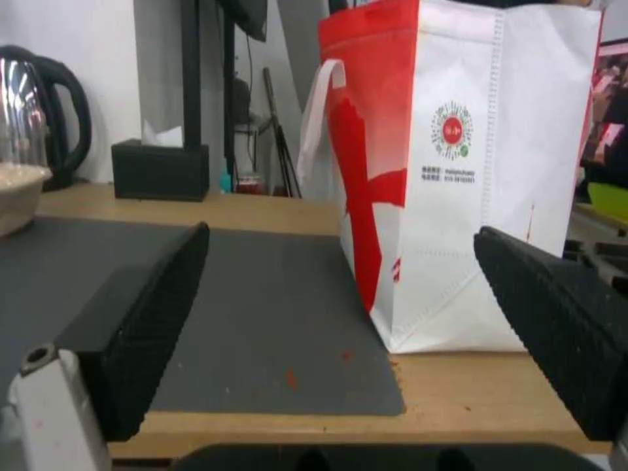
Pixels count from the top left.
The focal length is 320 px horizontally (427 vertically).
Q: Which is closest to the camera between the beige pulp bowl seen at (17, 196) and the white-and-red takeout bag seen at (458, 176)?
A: white-and-red takeout bag
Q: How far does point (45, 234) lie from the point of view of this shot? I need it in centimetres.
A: 54.9
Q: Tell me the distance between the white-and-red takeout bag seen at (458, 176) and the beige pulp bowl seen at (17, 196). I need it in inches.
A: 26.1
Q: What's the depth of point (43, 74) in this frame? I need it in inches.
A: 28.5
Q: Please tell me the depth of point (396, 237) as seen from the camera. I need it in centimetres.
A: 34.1
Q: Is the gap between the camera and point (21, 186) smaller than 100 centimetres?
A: yes
